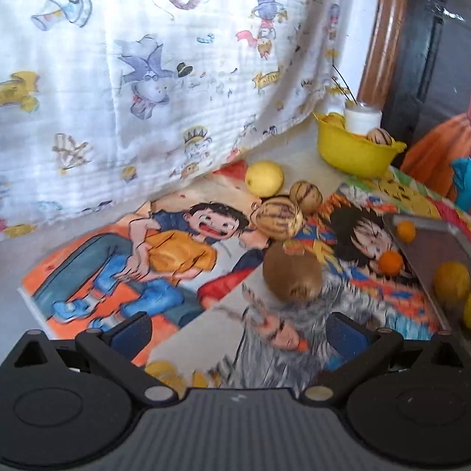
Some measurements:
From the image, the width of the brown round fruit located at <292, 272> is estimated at 2.1 in.
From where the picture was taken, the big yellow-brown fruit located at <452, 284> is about 10.0 in away.
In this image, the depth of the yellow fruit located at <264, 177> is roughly 14.9 in.
